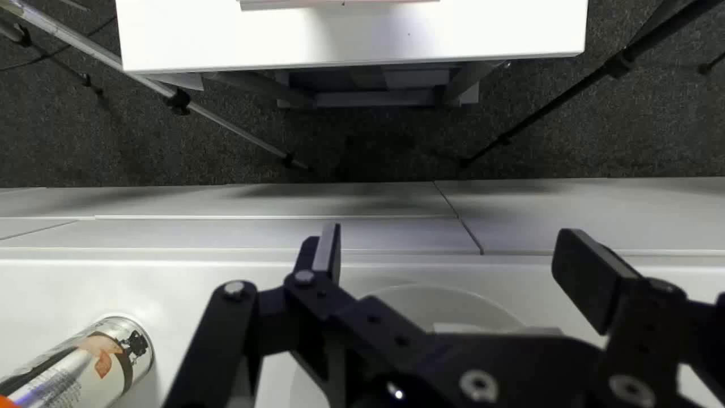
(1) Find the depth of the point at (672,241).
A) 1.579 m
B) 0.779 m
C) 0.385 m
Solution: C
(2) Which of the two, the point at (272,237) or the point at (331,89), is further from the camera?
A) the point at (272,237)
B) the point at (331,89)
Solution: B
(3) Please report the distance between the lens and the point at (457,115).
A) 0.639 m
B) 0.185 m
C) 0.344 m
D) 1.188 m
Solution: D
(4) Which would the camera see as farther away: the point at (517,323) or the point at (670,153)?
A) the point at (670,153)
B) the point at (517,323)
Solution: A
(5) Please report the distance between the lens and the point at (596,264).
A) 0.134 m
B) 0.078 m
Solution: A
